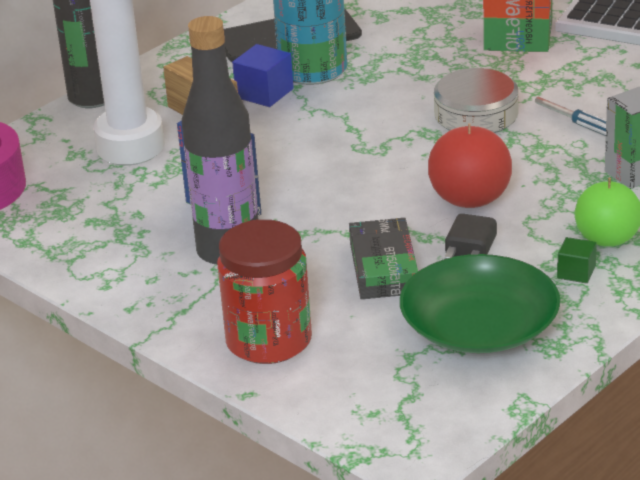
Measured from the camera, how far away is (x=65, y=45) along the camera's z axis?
191.6 cm

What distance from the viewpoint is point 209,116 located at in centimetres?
161.9

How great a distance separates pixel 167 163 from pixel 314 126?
15.7 centimetres

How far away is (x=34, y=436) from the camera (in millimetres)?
2236

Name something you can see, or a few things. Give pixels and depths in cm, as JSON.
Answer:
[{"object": "bottle", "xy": [216, 143], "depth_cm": 162.7}, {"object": "can", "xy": [476, 99], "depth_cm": 185.4}]

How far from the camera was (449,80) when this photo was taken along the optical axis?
1889 millimetres

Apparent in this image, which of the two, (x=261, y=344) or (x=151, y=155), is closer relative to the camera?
(x=261, y=344)

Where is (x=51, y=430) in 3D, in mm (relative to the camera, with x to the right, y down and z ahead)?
(-325, 230, 2254)

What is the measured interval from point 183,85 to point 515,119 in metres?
0.340

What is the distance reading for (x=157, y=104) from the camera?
1.954 meters

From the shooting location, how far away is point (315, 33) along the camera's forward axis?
193.1 centimetres

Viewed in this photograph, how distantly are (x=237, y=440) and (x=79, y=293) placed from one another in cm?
90.3

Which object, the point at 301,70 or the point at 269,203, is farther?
the point at 301,70

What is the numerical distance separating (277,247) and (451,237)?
212mm

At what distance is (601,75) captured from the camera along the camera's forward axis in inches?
76.79

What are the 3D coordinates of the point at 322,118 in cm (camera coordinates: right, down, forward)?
(0.3, -12.5, 191.0)

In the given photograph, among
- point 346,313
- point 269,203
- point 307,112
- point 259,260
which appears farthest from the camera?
point 307,112

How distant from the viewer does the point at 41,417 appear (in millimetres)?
2233
